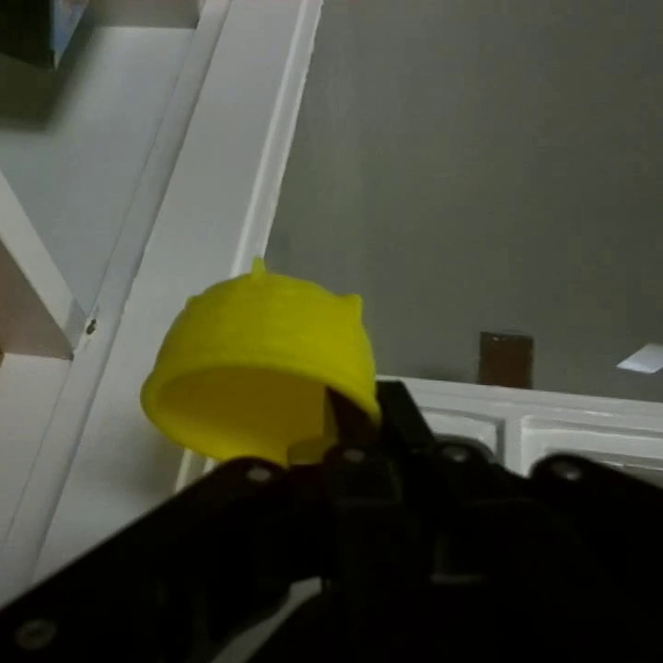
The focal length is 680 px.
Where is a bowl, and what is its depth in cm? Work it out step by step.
Position in the image: (261, 321)
Edge pixels: (167, 333), (380, 413)
Span in pixels = √((380 - 167)² + (413 - 333)²) = 228 px
Actual span ≈ 5.1 cm
Depth = focal length · actual span / span in pixels = 680 · 5.1 / 228 = 15.2 cm
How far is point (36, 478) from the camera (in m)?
0.32
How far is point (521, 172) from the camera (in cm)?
41.2
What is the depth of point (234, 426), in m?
0.18
